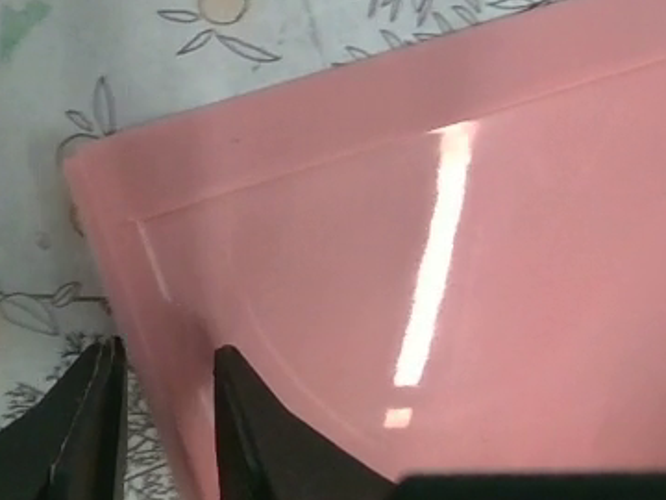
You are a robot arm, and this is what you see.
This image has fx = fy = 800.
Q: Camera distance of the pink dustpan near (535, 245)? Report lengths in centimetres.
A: 17.0
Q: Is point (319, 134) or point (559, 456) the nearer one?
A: point (319, 134)
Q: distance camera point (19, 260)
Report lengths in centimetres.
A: 13.6
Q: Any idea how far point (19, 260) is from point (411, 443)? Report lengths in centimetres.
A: 9.0
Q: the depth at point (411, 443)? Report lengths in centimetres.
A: 17.3
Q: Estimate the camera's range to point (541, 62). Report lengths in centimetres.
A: 16.1
